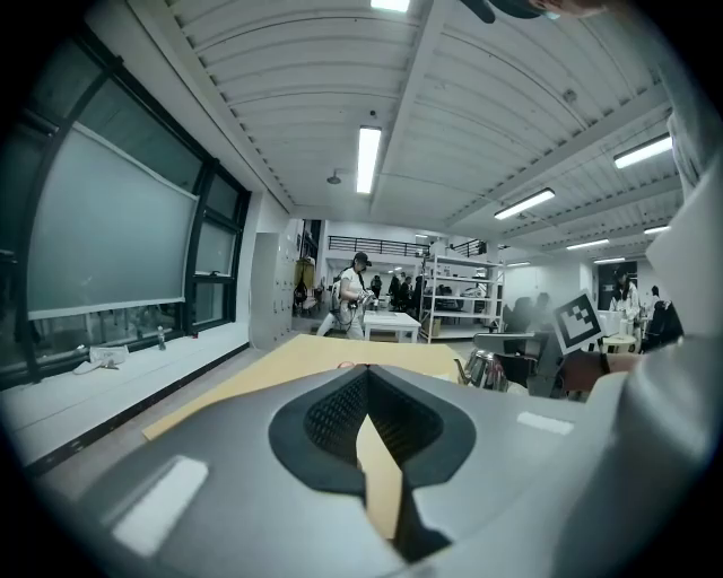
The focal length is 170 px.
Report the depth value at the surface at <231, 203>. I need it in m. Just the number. 2.096
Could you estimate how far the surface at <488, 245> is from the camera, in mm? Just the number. 3815
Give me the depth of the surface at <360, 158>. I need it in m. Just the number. 1.568
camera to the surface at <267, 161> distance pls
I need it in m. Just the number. 1.964
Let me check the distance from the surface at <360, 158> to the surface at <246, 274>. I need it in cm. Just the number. 224.0
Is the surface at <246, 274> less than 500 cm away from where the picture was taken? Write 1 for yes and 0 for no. 1
